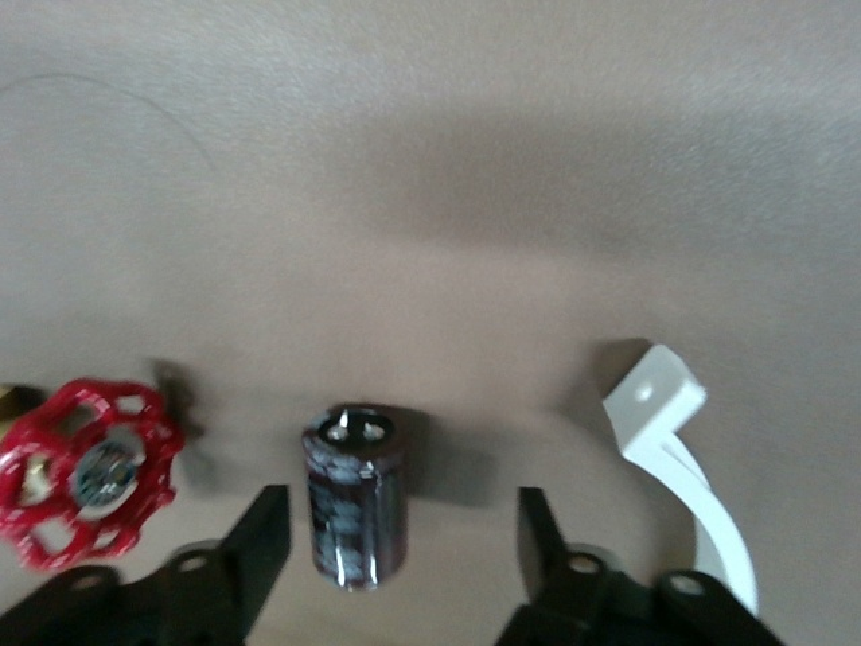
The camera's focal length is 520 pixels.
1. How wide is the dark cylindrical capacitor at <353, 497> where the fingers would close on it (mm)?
26 millimeters.
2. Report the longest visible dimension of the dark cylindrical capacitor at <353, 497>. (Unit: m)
0.052 meters.
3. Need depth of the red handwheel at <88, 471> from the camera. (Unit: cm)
13.3 centimeters.
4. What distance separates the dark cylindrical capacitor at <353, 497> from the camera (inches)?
5.2 inches.
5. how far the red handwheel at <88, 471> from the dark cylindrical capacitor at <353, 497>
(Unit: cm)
6.9 centimeters.
